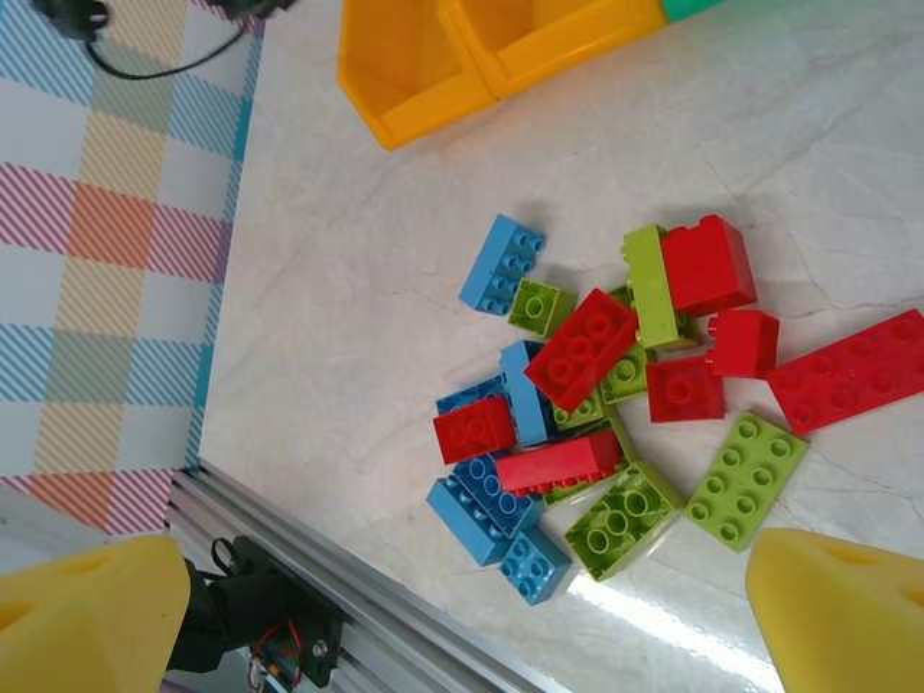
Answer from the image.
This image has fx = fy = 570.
As seen in the picture, which way should the gripper move horizontally to close the gap between itself and the red lego located at (871,368)?
Right
The gripper won't move. Which way, right or left in this image, does the lime brick located at (758,455) have to travel to get in line with it?
Left
If the camera-carrying gripper advances 8 centimeters, do the fingertips travel past the point even with the red lego located at (871,368)?
No
